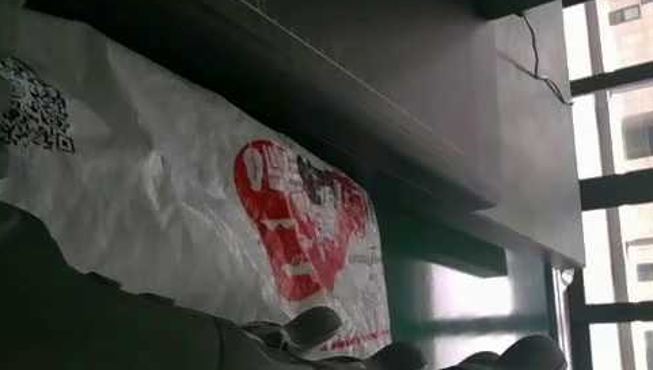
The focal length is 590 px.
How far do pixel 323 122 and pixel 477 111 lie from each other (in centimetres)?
15.8

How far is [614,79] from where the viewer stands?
2.959 meters

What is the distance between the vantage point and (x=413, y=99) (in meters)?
0.328

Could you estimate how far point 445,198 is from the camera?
15.54 inches

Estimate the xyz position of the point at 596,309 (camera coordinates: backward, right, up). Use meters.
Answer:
(-2.722, 1.336, -0.619)

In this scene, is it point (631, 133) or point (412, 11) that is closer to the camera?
point (412, 11)

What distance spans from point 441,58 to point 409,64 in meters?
0.048

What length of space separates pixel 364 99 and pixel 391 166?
2.37 inches

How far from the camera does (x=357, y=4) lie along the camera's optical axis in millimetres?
296

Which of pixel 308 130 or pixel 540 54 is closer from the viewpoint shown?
pixel 308 130

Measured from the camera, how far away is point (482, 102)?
0.415m

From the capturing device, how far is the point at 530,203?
563 millimetres

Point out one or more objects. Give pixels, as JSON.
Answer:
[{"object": "package", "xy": [215, 199]}]

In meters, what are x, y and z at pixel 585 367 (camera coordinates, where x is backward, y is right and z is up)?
(-2.695, 1.272, -0.902)

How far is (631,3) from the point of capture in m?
3.020

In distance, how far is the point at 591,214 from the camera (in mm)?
2857

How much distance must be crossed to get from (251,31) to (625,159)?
3002 mm

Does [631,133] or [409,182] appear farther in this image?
[631,133]
